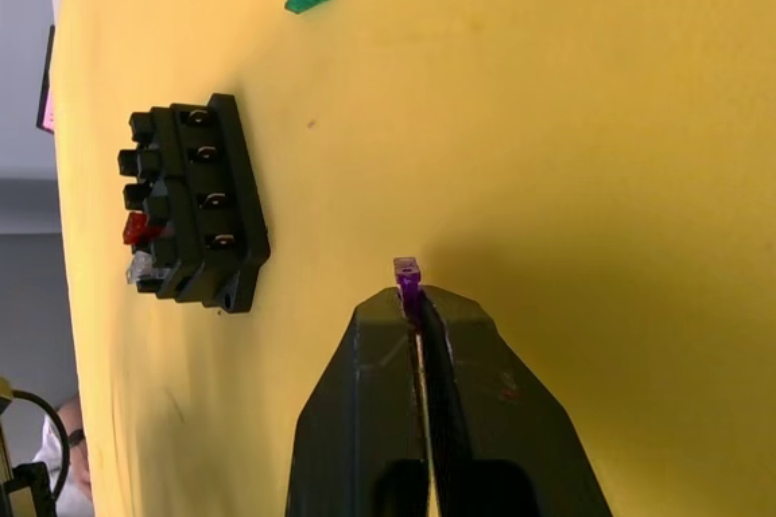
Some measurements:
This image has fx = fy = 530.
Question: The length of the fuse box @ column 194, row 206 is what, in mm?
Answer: 75 mm

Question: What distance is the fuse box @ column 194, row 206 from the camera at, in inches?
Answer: 6.9 in

